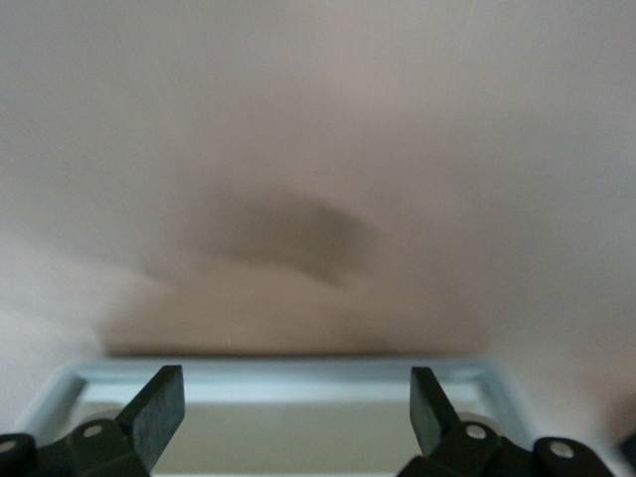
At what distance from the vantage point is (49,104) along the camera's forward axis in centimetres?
17.3

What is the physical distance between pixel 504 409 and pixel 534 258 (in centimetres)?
9.3

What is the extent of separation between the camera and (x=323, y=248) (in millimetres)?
210

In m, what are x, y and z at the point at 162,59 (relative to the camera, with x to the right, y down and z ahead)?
(-0.067, -0.078, 0.162)

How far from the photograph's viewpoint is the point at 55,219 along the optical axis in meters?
0.205

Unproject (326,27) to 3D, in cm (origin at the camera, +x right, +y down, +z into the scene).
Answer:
(0.2, -8.7, 15.4)

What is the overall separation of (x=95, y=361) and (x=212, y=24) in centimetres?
22.9

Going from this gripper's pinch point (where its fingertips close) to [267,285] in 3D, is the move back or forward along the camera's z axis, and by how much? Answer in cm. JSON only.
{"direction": "forward", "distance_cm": 6.0}

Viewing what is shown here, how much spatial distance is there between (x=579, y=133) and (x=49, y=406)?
31.9 cm

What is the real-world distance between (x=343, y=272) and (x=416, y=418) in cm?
9.4

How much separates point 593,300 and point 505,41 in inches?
6.31

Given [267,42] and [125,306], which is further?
[125,306]

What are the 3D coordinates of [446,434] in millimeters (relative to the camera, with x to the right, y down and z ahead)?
(35, 54, 108)

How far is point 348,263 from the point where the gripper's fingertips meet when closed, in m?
0.076

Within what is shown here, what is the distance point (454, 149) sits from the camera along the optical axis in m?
0.179

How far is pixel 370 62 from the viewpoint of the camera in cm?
16.0

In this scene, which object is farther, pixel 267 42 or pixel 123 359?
pixel 123 359

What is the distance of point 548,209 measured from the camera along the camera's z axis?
0.194 m

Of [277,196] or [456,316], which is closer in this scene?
[277,196]

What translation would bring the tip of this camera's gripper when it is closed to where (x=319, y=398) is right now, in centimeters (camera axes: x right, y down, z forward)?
(0.9, 4.3, 9.4)

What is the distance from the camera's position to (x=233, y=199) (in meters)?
0.196

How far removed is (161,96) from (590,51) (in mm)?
182

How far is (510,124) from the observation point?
17.2cm

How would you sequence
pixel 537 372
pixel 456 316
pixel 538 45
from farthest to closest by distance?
pixel 537 372, pixel 456 316, pixel 538 45

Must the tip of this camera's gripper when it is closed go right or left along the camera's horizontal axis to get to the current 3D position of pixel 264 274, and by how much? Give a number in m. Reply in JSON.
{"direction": "left", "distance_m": 0.022}

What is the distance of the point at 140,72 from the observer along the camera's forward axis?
165mm

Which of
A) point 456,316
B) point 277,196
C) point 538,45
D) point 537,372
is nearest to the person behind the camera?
point 538,45
